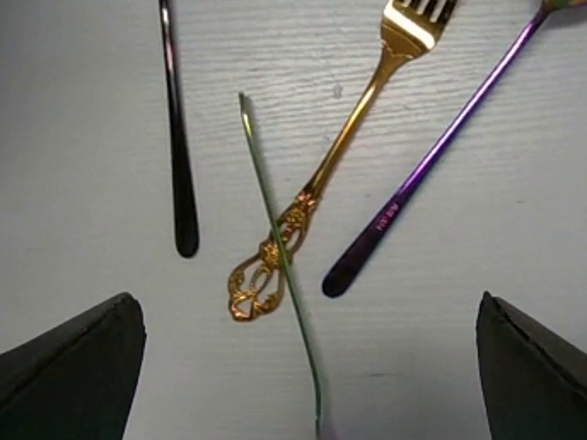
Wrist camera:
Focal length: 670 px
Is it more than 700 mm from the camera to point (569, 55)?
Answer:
Nope.
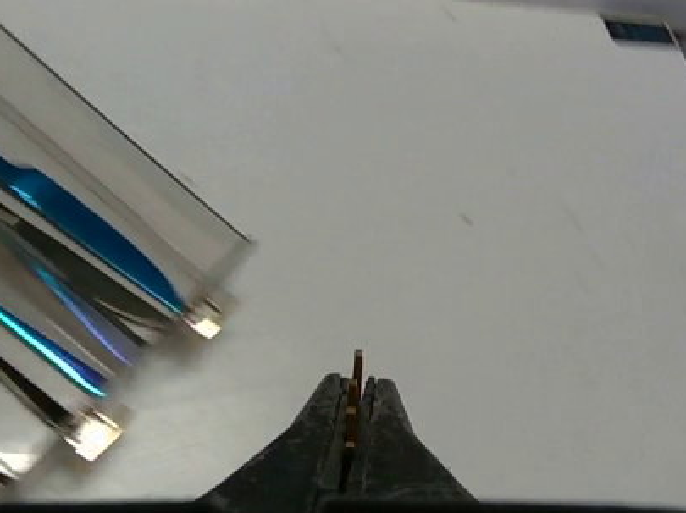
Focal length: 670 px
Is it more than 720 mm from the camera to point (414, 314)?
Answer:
Nope.
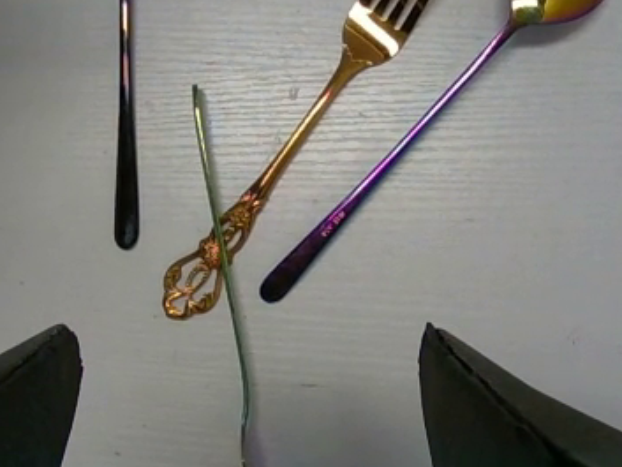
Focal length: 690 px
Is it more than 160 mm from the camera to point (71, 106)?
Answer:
Yep.
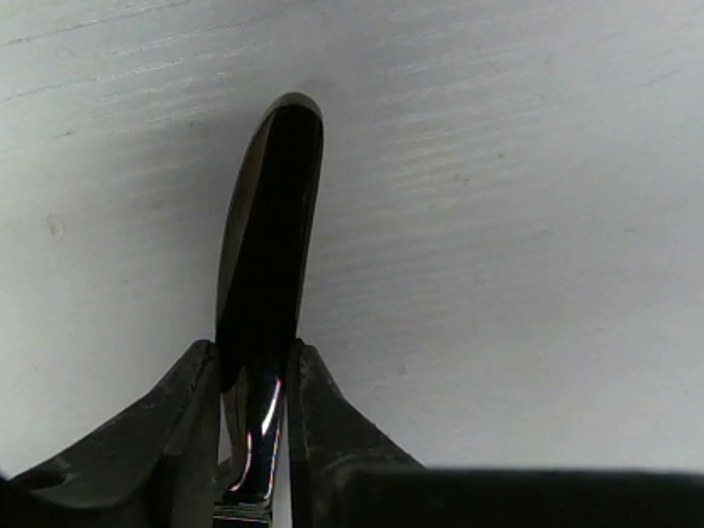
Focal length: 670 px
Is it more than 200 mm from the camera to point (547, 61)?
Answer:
Nope.
